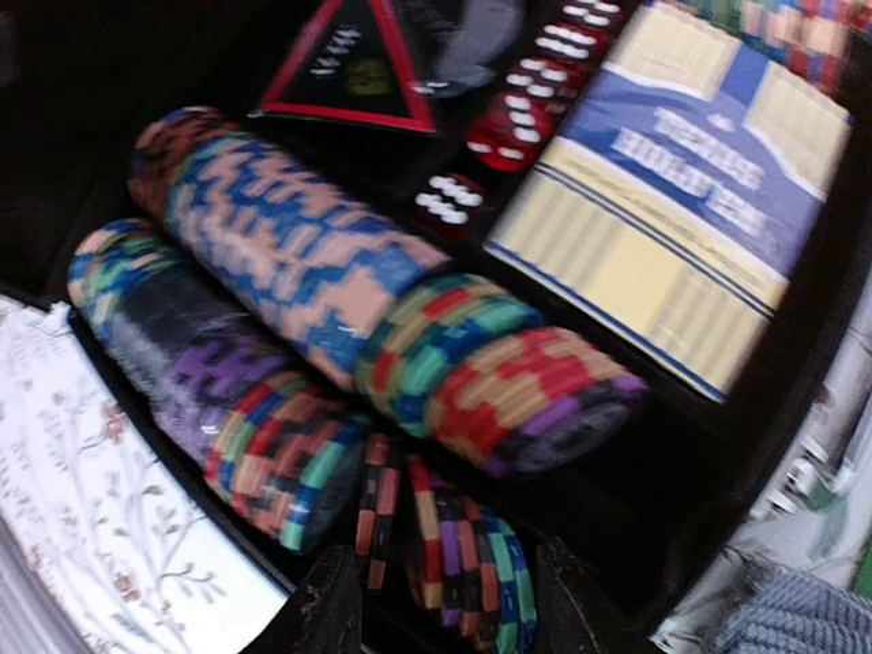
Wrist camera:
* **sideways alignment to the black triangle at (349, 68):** 0.03 m to the left
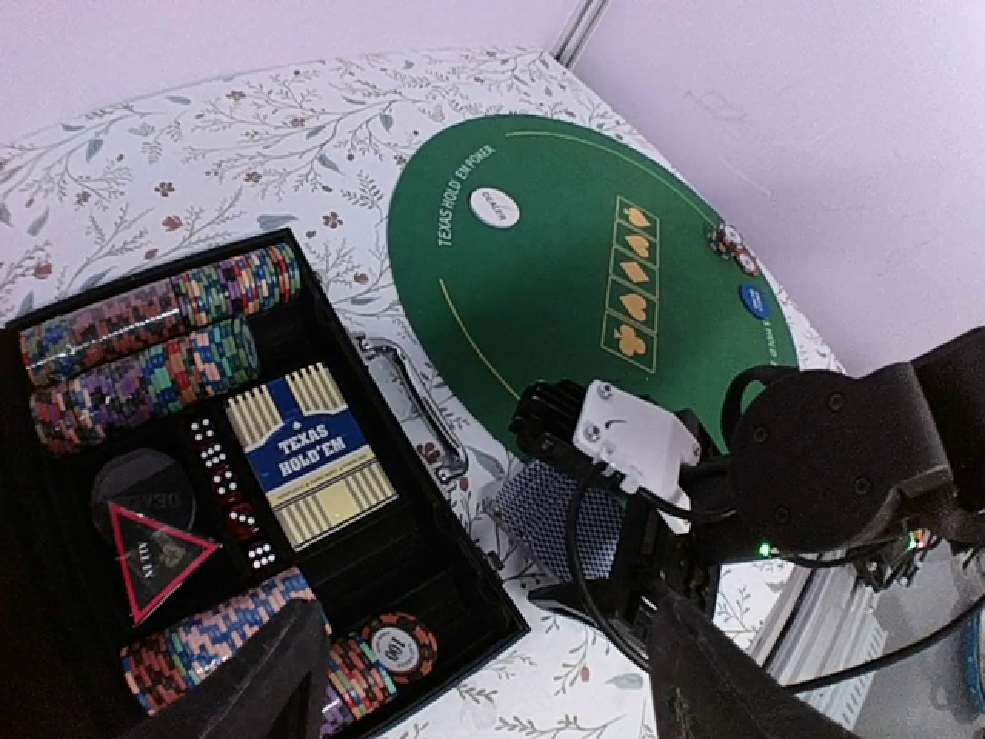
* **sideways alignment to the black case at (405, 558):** 0.05 m to the left
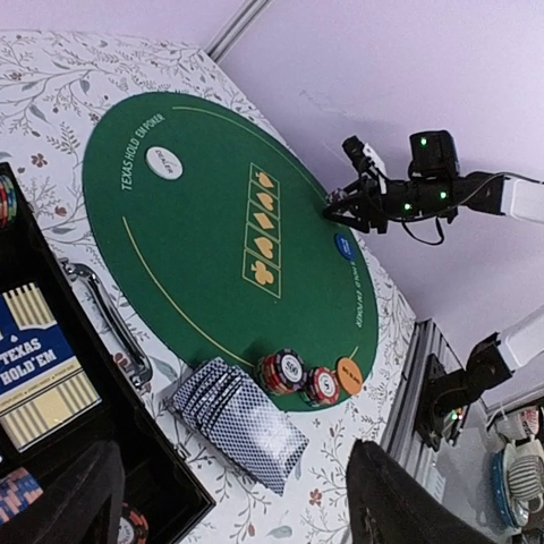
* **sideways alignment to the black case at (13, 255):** 0.16 m to the left
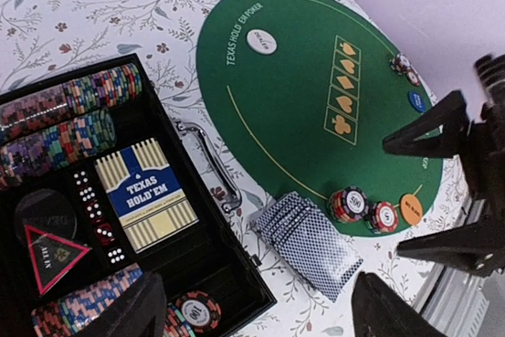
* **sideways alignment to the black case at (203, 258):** 0.05 m to the left
